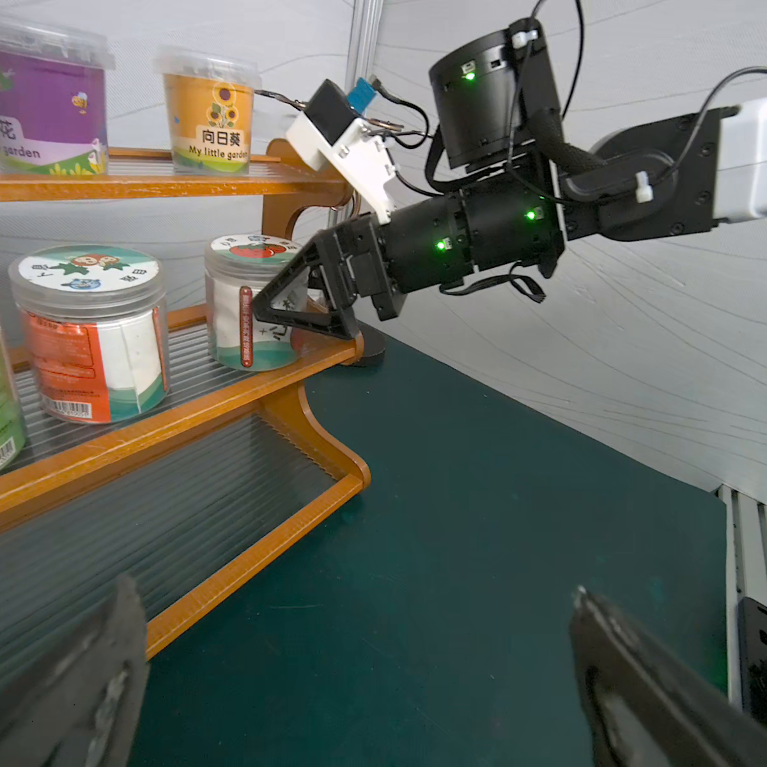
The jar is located 27.1cm from the end effector's fingertips.
